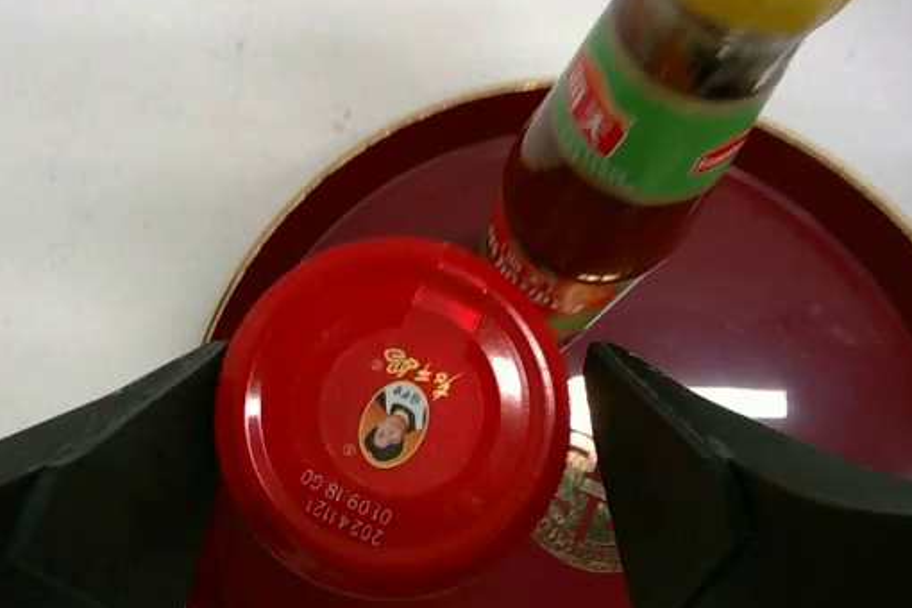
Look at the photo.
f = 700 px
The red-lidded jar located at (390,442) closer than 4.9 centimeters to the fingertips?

yes

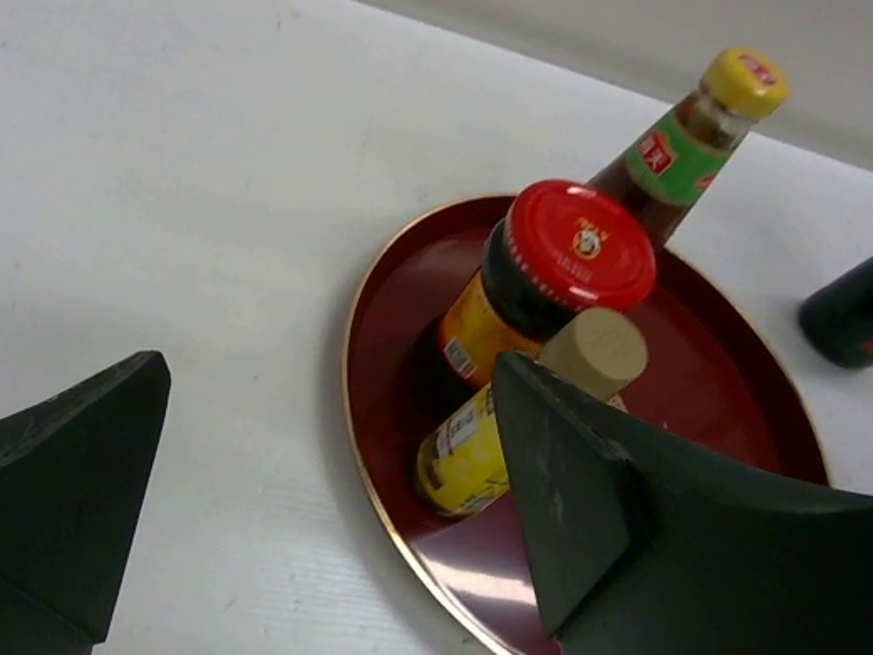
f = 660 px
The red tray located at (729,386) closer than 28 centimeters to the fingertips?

no

